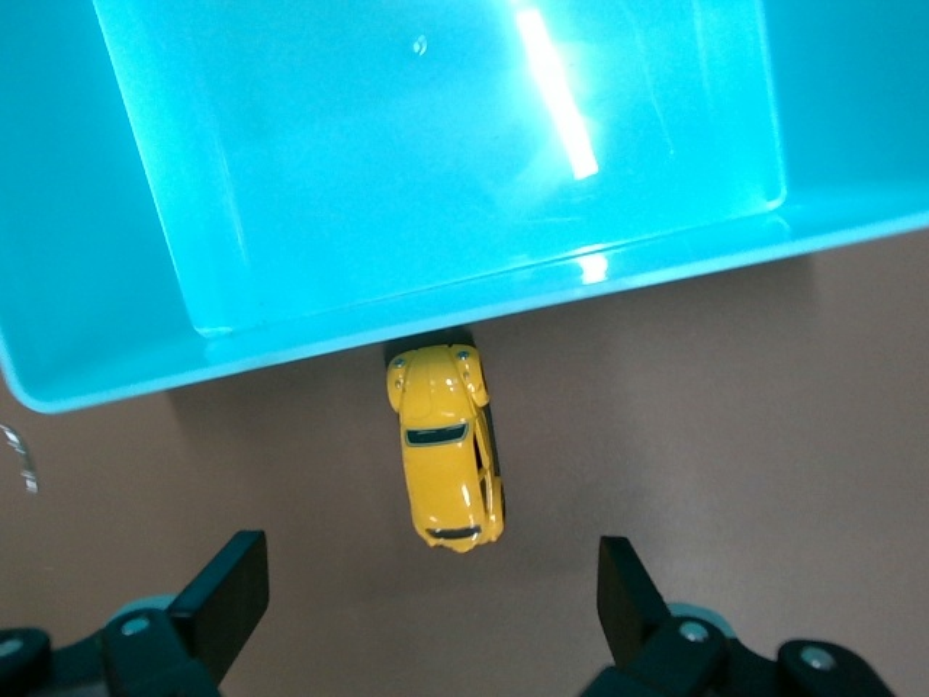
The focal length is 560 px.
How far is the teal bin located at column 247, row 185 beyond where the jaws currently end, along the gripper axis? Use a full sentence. The along-axis distance from the fingertips to the teal bin works out to 0.130 meters.
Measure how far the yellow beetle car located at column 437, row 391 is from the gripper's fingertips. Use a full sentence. Measured from the fingertips, the yellow beetle car is 0.113 meters away.
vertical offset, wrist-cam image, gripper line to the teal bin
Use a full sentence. The up/down move of the end effector in its own frame that lines it up with the teal bin is 0.137 meters up.
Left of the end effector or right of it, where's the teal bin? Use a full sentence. The lateral correction needed for the teal bin is to the left.
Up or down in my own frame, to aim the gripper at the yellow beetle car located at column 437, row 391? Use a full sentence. In the gripper frame, pointing straight at the yellow beetle car located at column 437, row 391 requires the gripper to move up.
